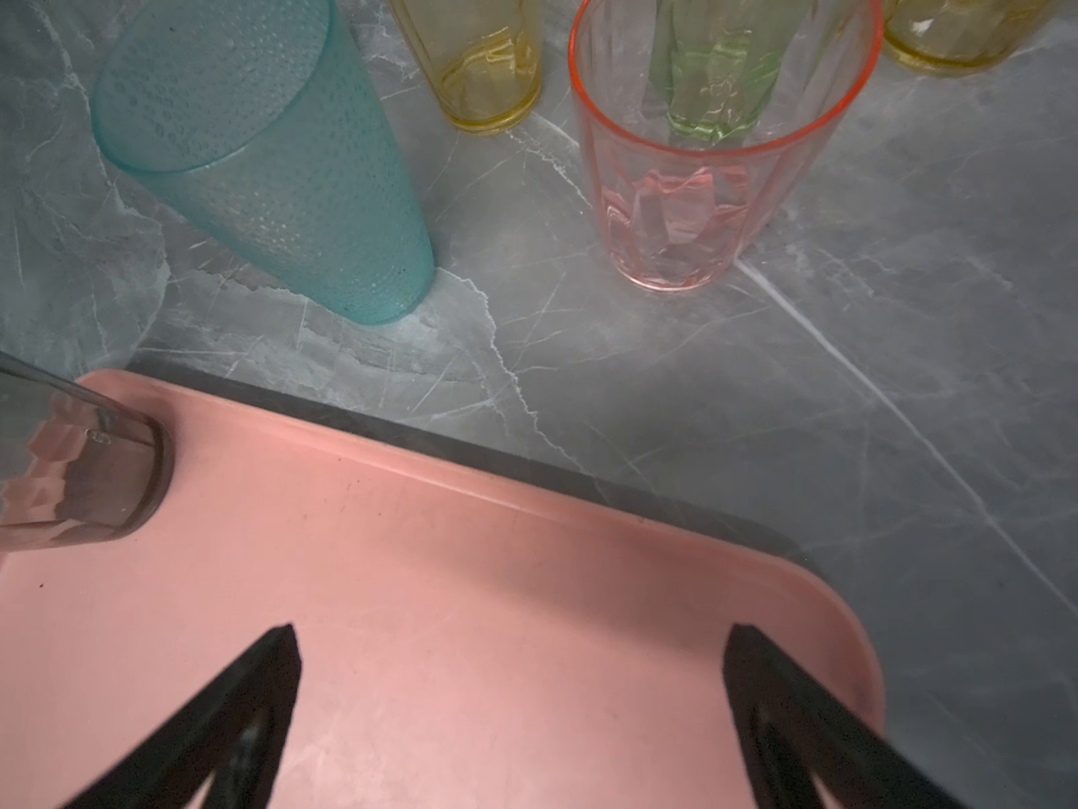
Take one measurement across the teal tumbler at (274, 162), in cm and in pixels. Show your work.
Physical span ≈ 6.9 cm
Endpoints: (220, 241), (355, 47)
Span in the image = √((355 − 220)² + (241 − 47)²) = 236 px
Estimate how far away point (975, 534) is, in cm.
16.0
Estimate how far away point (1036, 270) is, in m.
0.181
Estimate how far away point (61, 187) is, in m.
0.311
